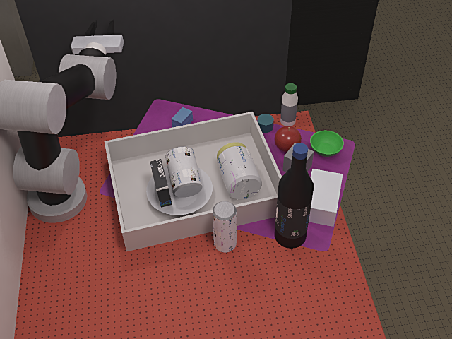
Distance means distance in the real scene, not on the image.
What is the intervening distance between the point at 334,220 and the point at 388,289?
38.13 inches

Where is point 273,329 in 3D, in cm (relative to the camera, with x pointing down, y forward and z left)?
(33.9, 124.1, -10.1)

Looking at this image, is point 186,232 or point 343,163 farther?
point 343,163

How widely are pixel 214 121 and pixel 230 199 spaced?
0.224m

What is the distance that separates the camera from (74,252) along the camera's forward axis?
1.377 metres

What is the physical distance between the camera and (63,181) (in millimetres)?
1343

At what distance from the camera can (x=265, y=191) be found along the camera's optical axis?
1486 millimetres

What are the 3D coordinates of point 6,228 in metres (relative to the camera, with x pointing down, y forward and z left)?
(0.128, 1.271, 0.476)

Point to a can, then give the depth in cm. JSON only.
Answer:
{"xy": [224, 226], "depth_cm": 128.8}

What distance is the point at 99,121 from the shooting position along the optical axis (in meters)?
2.032

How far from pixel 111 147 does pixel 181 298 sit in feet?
1.506

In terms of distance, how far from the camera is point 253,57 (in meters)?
1.919

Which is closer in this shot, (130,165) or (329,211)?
(329,211)

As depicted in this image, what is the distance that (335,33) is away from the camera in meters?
2.617

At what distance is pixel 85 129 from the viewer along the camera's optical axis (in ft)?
6.733

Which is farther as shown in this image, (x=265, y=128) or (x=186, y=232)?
(x=265, y=128)

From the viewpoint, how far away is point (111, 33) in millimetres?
1649

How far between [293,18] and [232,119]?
1.120m
